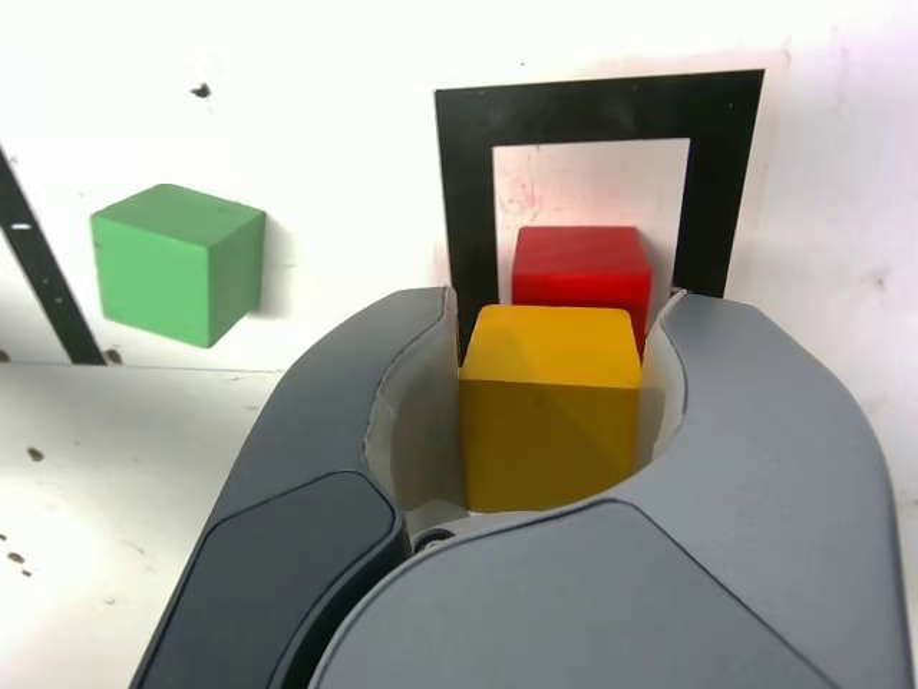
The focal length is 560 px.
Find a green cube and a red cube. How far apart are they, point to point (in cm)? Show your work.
Green cube: at (180, 251), depth: about 17.7 cm
Red cube: at (565, 266), depth: about 16.5 cm
Difference in the image plane: about 12.0 cm
Depth difference = 17.7 - 16.5 = 1.2 cm
Total distance = sqrt(difference in the image plane^2 + depth difference^2) = sqrt(12.0^2 + 1.2^2) = 12.1 cm
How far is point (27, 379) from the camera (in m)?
0.28
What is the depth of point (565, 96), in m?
0.17
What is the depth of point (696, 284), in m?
0.20
